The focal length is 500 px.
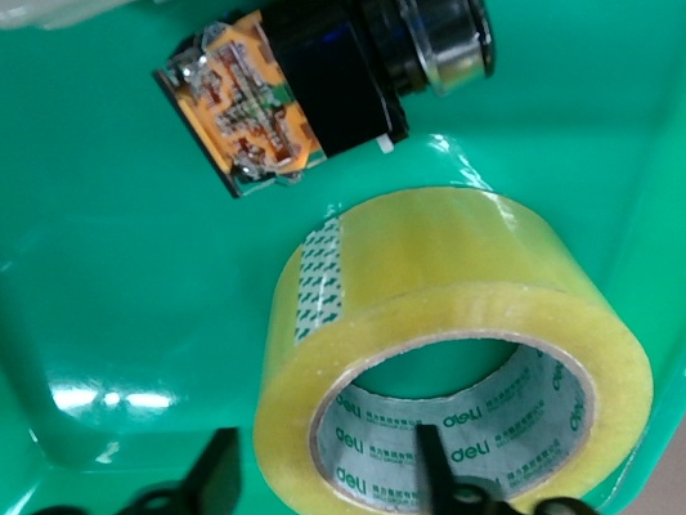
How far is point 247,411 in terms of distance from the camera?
0.198m

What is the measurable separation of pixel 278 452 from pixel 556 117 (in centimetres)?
12.1

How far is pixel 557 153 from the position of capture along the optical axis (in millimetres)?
142

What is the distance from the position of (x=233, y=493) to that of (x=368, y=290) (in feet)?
0.281

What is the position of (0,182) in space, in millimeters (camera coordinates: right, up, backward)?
(-95, 21, -141)

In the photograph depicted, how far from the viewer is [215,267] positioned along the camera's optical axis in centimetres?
16.0

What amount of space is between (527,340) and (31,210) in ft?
0.464

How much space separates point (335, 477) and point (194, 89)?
117 millimetres

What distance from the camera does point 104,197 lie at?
14.5 cm

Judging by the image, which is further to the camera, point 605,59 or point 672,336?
point 672,336

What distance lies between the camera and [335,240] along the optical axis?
0.142 m

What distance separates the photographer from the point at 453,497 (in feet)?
0.371

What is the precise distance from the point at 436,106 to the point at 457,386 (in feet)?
0.369

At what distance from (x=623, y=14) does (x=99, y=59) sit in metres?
0.130

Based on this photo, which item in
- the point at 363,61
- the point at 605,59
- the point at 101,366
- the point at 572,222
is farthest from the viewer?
the point at 101,366

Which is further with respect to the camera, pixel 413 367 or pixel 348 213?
pixel 413 367

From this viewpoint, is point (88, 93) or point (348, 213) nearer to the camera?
point (88, 93)

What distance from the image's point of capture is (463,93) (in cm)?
13.2

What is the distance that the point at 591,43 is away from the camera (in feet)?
0.410

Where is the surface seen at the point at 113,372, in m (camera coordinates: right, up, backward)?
(-0.083, -0.042, -0.183)

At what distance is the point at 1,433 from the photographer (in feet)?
0.604

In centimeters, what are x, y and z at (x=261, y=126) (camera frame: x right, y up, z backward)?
(-1.7, 2.8, -10.7)

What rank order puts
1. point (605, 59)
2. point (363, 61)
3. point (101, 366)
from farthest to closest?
point (101, 366)
point (605, 59)
point (363, 61)
